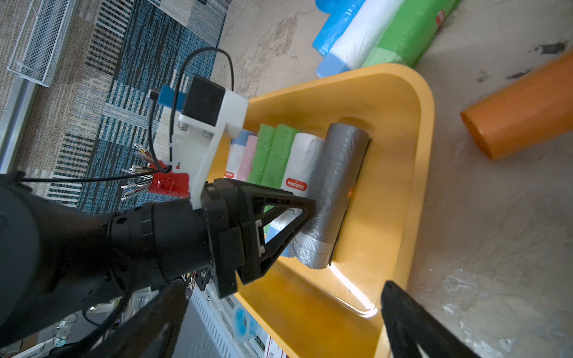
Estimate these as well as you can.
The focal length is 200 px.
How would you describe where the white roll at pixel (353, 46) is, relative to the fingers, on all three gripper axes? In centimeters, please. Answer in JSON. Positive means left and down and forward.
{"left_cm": -8.2, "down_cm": -11.2, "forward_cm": 21.7}
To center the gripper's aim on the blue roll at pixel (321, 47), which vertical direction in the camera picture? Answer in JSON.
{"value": "up"}
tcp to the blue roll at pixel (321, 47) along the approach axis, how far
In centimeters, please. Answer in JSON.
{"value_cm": 25.6}
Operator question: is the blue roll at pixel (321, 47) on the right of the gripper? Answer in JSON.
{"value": true}
